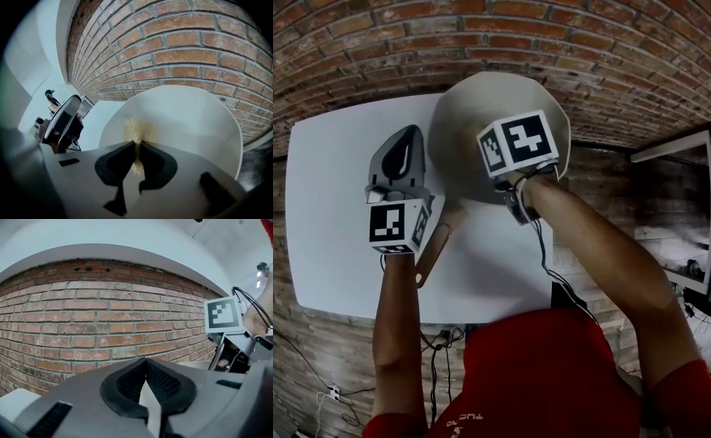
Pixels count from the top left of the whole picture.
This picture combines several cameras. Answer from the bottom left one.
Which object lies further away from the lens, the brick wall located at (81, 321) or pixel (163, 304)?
pixel (163, 304)

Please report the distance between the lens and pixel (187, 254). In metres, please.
roughly 0.466 m

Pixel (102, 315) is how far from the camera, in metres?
roughly 0.368 m

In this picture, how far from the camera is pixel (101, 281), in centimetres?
roughly 38.2 cm

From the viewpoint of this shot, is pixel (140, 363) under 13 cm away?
yes

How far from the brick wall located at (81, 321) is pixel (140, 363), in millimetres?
roughly 362 mm

